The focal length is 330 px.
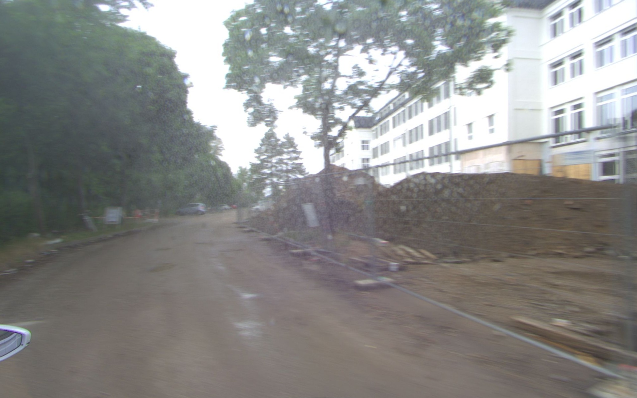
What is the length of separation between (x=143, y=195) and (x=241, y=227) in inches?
817

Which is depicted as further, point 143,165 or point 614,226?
point 143,165

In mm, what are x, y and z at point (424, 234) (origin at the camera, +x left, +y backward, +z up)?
(-3222, -9915, -862)

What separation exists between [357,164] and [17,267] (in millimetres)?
67195

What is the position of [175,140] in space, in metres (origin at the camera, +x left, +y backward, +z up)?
(8.62, -19.60, 3.75)

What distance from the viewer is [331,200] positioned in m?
10.5

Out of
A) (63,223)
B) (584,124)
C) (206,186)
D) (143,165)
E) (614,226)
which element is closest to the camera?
(614,226)

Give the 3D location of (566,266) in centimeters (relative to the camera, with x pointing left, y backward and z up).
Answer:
(-520, -684, -124)

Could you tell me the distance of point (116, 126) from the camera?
14920mm

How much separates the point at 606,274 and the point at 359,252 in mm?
4919

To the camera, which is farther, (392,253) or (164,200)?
(164,200)

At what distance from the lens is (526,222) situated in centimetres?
890

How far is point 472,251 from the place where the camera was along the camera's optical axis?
28.3 feet

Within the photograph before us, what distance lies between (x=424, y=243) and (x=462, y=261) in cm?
156

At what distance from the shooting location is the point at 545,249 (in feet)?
26.3

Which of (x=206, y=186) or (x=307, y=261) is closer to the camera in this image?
(x=307, y=261)

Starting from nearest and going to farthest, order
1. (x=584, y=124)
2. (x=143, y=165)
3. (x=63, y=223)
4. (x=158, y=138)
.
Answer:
(x=63, y=223), (x=158, y=138), (x=143, y=165), (x=584, y=124)

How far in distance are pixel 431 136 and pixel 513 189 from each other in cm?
3946

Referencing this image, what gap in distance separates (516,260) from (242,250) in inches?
283

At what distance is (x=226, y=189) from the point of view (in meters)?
79.9

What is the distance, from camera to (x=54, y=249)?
995cm

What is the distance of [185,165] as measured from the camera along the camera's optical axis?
22969 millimetres

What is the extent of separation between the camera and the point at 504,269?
672cm
